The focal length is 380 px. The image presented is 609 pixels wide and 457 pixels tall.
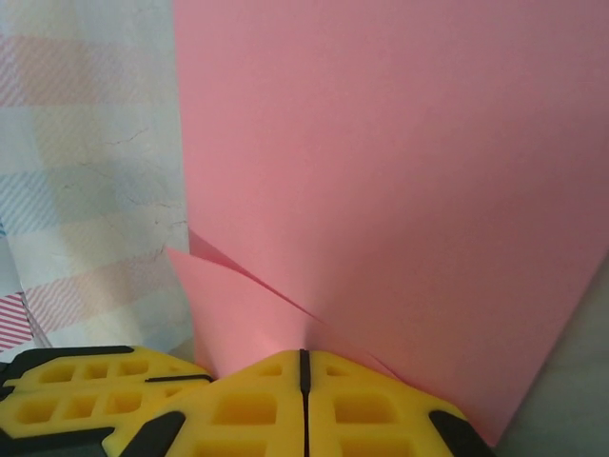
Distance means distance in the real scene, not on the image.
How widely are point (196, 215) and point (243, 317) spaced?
3.5cm

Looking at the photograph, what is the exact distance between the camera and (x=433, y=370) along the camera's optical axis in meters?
0.07

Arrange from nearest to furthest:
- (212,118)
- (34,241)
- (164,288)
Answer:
(212,118), (164,288), (34,241)

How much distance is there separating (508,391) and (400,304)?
2.2cm

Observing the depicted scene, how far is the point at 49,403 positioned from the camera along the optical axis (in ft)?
0.38

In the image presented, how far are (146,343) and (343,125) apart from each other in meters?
0.17

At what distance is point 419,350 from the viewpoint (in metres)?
0.07

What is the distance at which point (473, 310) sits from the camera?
0.06 meters

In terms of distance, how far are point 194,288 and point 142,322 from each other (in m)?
0.07

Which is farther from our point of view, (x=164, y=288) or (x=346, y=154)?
(x=164, y=288)

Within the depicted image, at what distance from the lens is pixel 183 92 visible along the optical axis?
0.339ft

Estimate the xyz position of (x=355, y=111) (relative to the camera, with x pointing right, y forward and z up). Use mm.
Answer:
(10, 66, 21)

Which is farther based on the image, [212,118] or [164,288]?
[164,288]

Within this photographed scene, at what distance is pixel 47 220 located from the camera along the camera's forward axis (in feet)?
0.92

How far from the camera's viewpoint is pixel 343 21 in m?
0.06

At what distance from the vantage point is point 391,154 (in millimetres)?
64

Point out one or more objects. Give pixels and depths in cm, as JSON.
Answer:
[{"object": "paper", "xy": [400, 171], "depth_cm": 6.3}]

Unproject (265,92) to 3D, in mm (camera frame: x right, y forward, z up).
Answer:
(-8, 81, 30)
